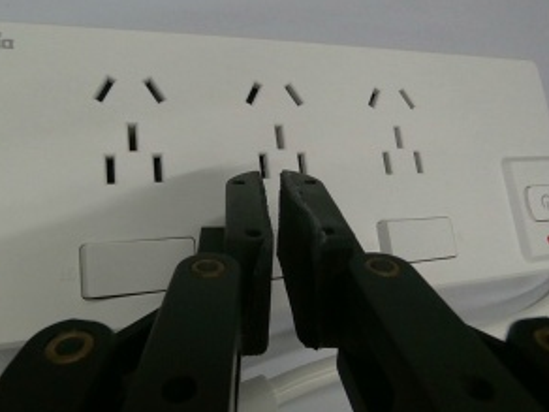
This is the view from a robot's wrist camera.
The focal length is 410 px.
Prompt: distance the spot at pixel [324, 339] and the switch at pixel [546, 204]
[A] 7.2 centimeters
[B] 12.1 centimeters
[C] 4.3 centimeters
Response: [B]

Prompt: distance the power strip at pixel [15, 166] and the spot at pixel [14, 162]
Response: 0.1 centimeters

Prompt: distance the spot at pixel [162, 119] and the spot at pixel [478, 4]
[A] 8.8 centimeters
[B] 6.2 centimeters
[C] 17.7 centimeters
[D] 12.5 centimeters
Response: [C]

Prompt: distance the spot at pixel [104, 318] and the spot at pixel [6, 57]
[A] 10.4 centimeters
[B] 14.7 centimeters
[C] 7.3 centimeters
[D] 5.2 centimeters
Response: [C]

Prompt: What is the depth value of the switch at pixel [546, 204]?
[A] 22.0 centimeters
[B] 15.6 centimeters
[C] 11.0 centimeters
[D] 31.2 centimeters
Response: [B]

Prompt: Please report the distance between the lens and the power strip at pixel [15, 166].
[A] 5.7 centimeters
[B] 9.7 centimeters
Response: [B]

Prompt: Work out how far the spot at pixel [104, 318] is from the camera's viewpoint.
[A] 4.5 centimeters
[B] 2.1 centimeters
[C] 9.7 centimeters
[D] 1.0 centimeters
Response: [C]

